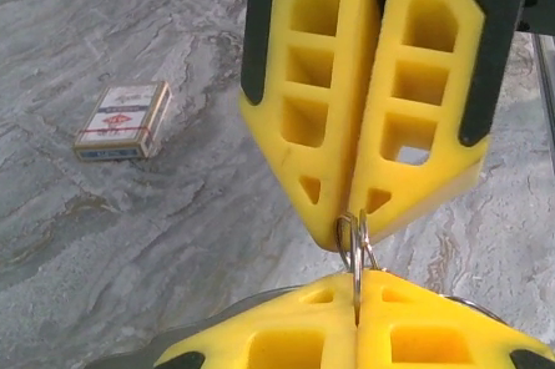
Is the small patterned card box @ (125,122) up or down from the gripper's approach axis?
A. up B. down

B.

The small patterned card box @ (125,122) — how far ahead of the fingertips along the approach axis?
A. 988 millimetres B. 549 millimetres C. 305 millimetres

C.

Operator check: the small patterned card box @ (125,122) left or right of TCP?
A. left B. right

A.

